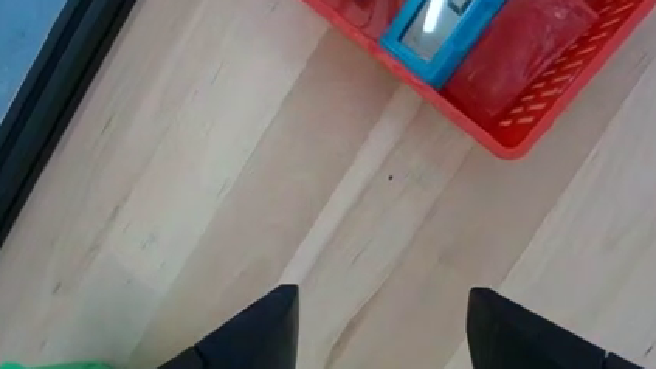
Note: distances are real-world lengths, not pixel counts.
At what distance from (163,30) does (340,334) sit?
0.186 metres

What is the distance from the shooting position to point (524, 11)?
0.700 ft

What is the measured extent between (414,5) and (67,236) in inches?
8.65

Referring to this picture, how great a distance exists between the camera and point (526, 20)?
0.702 ft

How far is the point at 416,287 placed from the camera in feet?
0.813

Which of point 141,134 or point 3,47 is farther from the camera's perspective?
point 3,47

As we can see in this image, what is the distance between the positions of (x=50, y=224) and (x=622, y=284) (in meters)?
0.301

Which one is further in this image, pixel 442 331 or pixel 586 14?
pixel 442 331

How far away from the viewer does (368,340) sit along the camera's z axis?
25.0cm

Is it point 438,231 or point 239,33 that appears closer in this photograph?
point 438,231

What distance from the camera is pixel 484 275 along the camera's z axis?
0.243 m

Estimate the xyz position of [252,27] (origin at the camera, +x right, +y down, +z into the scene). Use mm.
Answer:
(-39, -81, 267)

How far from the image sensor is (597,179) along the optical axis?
9.32 inches

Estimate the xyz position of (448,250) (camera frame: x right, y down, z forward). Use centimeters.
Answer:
(6.0, 3.3, 24.6)

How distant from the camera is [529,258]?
0.240 meters

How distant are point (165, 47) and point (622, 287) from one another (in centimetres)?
26.1

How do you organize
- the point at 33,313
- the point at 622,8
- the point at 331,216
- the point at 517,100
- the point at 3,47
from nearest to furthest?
the point at 622,8 → the point at 517,100 → the point at 331,216 → the point at 33,313 → the point at 3,47

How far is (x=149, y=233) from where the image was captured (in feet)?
0.892

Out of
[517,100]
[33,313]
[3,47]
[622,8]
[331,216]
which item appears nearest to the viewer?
[622,8]

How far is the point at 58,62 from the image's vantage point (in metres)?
0.266

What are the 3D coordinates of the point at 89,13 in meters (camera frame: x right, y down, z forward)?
(-0.123, -0.088, 0.266)

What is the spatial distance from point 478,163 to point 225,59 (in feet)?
0.461

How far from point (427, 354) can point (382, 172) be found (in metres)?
0.094
